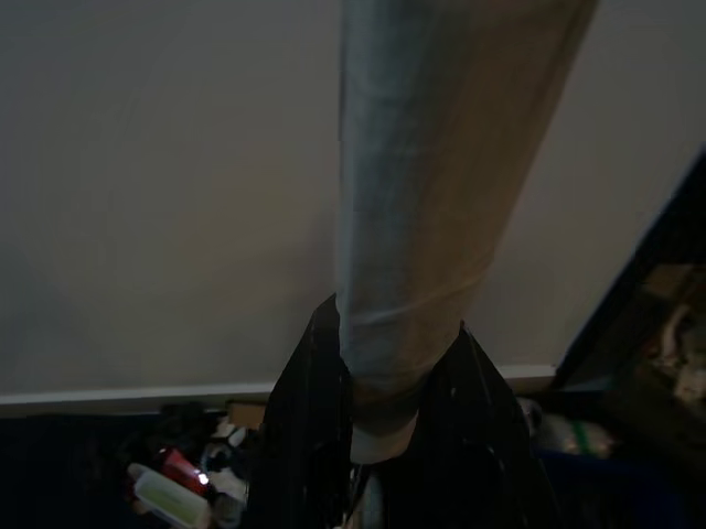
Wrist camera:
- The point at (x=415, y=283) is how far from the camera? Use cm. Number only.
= 6.0
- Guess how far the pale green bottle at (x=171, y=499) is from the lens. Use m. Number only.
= 0.563
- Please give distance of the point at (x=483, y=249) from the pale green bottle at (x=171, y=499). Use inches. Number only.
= 25.1
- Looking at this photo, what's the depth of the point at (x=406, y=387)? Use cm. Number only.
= 7.4
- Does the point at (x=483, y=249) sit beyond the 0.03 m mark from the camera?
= yes
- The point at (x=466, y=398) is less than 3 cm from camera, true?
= no
